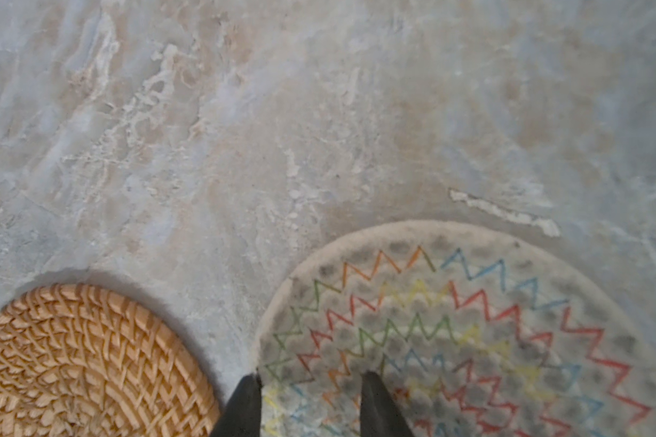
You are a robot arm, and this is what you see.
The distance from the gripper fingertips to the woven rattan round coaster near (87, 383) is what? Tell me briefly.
It's 0.079 meters.
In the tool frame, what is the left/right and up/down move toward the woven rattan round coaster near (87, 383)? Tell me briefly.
Go 0.074 meters to the left and 0.021 meters down.
